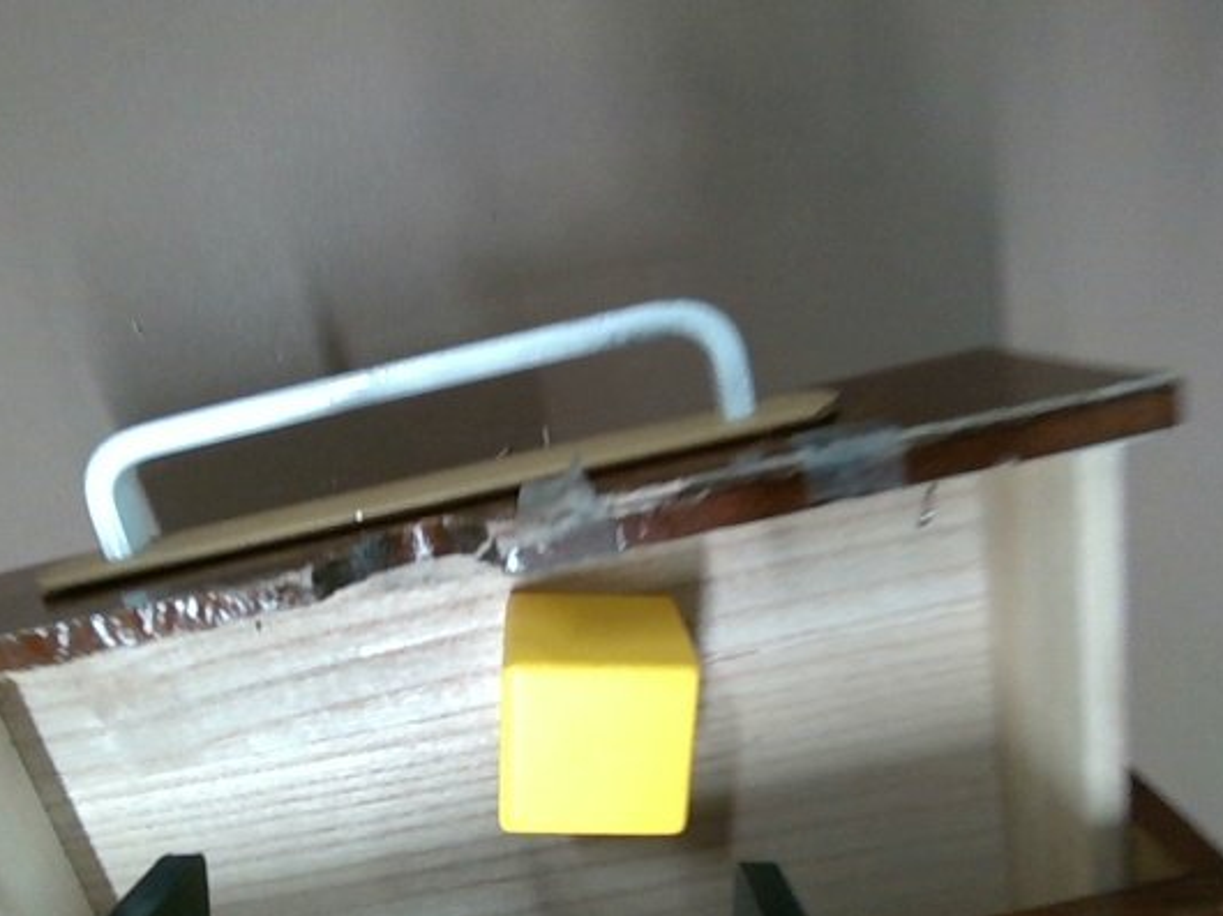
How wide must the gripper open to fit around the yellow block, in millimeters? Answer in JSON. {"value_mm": 48}
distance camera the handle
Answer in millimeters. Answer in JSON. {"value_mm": 228}
